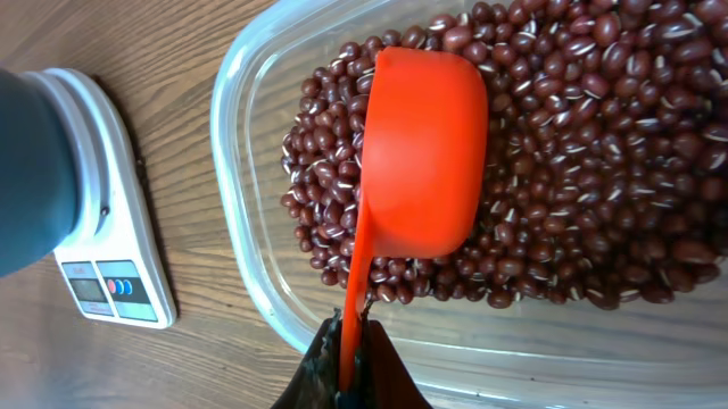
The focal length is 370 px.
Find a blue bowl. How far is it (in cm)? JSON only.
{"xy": [39, 189], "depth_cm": 23.5}
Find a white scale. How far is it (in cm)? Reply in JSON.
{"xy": [107, 256], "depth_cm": 30.1}
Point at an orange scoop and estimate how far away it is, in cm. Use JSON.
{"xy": [425, 134], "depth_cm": 9.4}
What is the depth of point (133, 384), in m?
0.373
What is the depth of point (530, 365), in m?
0.161
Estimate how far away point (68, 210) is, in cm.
26.1
